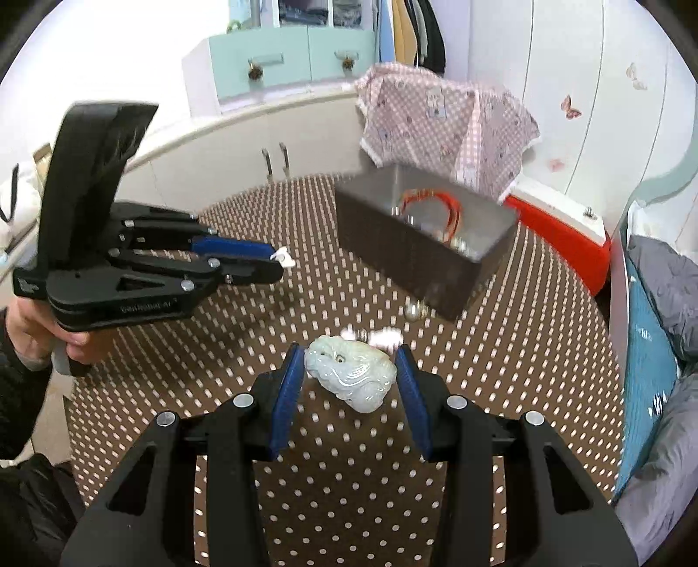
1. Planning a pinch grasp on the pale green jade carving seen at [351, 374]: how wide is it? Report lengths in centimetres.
2.7 centimetres.
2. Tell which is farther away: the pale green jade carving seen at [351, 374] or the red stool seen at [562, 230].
The red stool.
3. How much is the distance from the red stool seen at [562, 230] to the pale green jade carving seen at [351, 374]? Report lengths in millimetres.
1326 millimetres.
